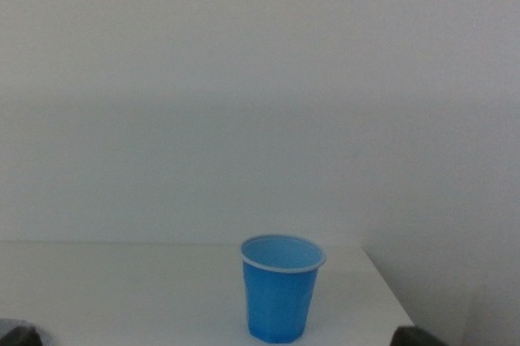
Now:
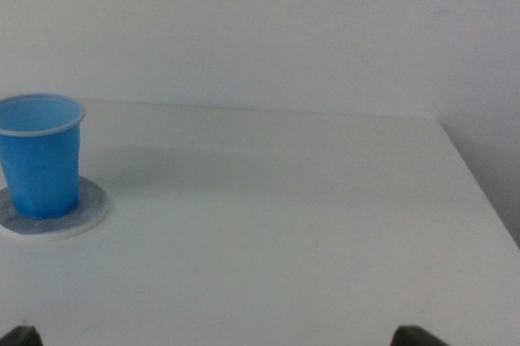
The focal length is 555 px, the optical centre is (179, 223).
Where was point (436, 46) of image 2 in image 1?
[349, 185]
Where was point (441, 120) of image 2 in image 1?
[363, 248]
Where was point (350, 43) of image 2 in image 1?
[274, 185]
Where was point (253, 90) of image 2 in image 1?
[191, 228]
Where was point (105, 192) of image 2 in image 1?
[48, 338]
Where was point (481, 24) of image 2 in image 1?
[385, 166]
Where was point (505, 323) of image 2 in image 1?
out of view
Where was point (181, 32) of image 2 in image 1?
[122, 180]
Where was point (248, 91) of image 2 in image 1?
[186, 229]
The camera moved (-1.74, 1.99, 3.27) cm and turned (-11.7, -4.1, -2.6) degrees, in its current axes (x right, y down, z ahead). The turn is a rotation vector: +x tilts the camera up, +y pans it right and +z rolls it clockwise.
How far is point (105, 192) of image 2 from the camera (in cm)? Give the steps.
Same point in image 1: (48, 338)
Lens distortion: small
Corrected for the turn = (48, 338) rotated by (11.7, 4.1, 2.6) degrees = (89, 217)
Disparity in y = 217 − 192 = 25 px
Pixels from centre = 217 − 223 = -6 px
Depth = (focal length × move down − pixels from centre × move ahead) ÷ disparity = (555 × 1.99 − (-6) × 3.27) ÷ 25 = (1104.45 − (-19.62)) ÷ 25 = 1124.07 ÷ 25 = 45.0 cm
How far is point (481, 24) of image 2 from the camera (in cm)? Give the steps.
Same point in image 1: (385, 166)
Lens distortion: small
Corrected for the turn = (385, 166) rotated by (11.7, 4.1, 2.6) degrees = (447, 55)
Disparity in x = 447 − 481 = -34 px
Pixels from centre = 447 − 179 = 268 px
Depth = (focal length × move right − pixels from centre × move ahead) ÷ disparity = (555 × (-1.74) − 268 × 3.27) ÷ (-34) = (-965.7 − 876.36) ÷ (-34) = -1842.06 ÷ (-34) = 54.2 cm
